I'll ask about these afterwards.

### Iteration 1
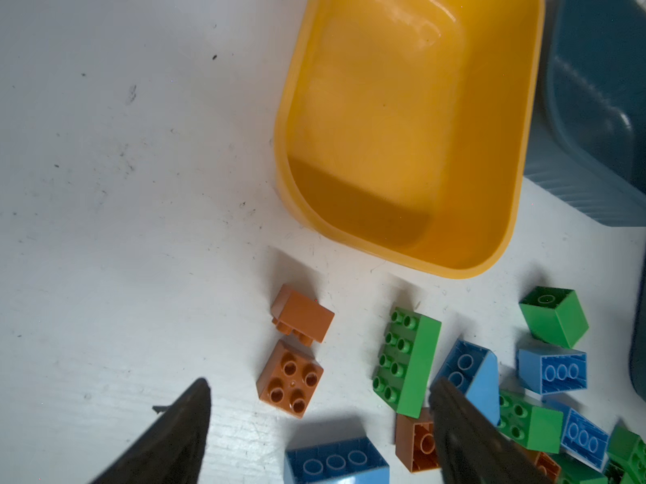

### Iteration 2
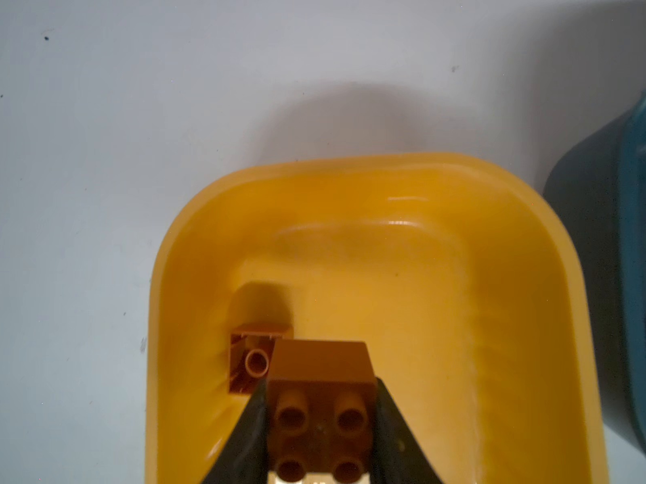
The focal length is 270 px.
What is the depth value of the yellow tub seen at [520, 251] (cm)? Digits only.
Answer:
11.2
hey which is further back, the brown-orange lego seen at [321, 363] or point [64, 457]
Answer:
point [64, 457]
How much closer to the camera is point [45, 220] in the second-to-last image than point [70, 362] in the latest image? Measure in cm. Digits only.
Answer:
3.6
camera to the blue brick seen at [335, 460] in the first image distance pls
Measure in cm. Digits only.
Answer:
19.0
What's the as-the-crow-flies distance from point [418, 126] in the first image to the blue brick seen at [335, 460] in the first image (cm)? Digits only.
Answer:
24.8
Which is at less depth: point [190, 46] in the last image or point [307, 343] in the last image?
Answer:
point [307, 343] in the last image
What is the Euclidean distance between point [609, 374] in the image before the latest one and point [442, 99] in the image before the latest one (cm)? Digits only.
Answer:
34.3
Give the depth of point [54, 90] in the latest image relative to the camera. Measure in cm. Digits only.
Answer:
20.3
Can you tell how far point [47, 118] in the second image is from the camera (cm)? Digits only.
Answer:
20.2
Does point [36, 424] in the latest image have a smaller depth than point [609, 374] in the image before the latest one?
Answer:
Yes.
